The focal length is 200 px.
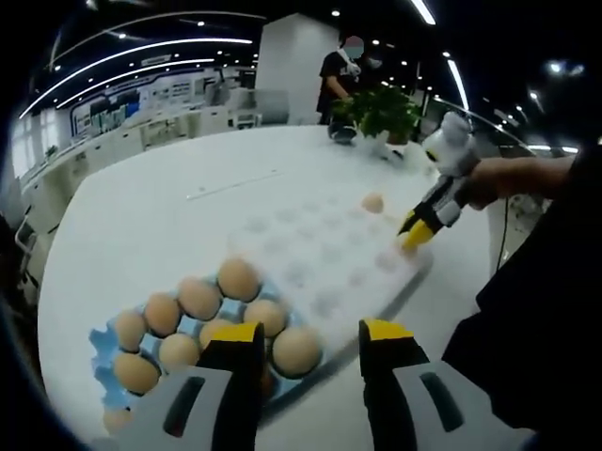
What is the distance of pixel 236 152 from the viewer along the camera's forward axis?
62.6 centimetres

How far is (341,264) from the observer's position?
248 millimetres

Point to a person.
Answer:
[340,75]

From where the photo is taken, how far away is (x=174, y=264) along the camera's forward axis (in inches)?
9.44

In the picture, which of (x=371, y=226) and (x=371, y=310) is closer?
(x=371, y=310)

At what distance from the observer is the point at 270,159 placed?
0.593 meters

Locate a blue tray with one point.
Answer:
(108, 343)

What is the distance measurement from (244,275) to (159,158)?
70.0 cm

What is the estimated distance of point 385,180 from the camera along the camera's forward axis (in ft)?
1.905

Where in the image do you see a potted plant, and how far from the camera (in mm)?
[381, 111], 641 mm

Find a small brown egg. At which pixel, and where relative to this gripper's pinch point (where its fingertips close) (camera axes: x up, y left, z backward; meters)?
[373, 202], offset (0.100, -0.127, -0.233)

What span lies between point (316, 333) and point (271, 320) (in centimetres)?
4.3

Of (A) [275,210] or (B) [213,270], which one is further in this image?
(A) [275,210]

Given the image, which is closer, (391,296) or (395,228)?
(391,296)

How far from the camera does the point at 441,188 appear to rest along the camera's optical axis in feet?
0.833

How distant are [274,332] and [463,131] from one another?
0.314 meters

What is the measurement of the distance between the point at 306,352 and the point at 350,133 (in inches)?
37.18

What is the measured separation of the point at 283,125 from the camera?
2475mm

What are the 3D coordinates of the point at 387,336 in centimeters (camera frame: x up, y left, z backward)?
(-5.1, -3.8, -7.9)

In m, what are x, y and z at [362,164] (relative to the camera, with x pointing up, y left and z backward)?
(0.229, -0.196, -0.669)

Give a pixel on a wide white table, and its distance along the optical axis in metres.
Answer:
[170, 217], 0.319 metres

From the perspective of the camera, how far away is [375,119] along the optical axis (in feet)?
2.162
